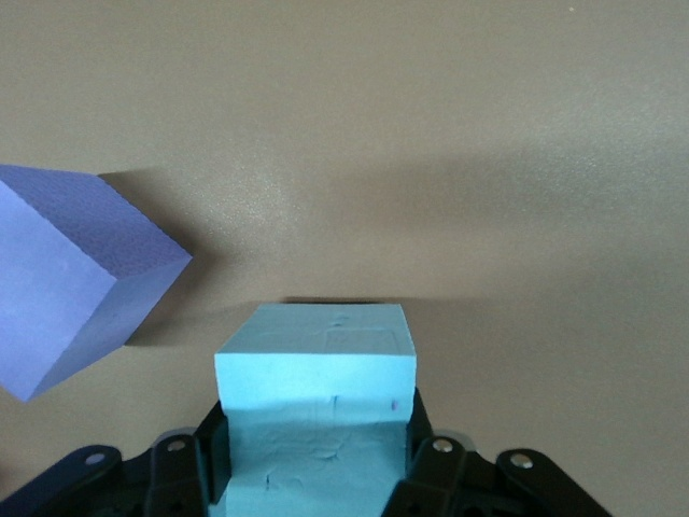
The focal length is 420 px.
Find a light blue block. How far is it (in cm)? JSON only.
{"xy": [317, 379], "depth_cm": 12.5}
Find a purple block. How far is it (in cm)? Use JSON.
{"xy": [87, 266], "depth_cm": 14.0}
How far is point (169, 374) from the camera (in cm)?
20.7
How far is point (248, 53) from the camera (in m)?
0.182
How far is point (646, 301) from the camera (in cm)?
18.7
